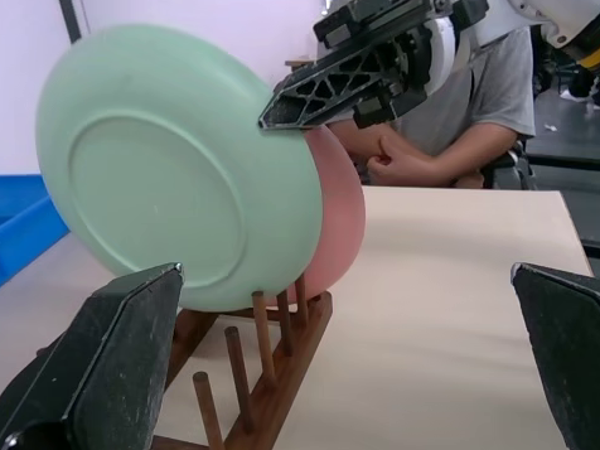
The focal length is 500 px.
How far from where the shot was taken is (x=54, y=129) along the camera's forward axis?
28.0cm

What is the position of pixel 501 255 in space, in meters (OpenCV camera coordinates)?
(0.198, 0.030, 0.487)

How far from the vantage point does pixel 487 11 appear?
289 mm

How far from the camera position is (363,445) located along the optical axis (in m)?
0.295

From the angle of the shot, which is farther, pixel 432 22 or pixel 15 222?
pixel 15 222

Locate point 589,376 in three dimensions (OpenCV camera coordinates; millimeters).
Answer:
(45, 23, 74)

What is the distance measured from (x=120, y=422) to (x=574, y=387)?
70 mm

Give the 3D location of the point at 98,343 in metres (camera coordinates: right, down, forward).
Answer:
(-0.027, 0.016, 0.067)

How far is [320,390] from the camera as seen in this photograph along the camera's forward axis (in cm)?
34.1

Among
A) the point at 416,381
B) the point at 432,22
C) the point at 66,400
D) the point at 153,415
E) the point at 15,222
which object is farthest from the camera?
the point at 15,222

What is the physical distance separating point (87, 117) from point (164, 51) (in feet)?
0.189

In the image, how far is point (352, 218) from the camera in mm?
356

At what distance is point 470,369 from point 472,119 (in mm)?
773

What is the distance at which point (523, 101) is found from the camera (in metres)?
0.984

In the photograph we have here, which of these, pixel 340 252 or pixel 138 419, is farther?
pixel 340 252

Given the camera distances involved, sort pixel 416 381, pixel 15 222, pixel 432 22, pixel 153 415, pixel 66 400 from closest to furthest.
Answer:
pixel 66 400 < pixel 153 415 < pixel 432 22 < pixel 416 381 < pixel 15 222

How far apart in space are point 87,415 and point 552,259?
19.21 inches

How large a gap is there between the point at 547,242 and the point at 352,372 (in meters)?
0.273

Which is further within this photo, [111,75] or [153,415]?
[111,75]

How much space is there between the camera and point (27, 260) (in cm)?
55.9

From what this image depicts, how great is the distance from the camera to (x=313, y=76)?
9.81 inches

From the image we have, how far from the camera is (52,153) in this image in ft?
0.955
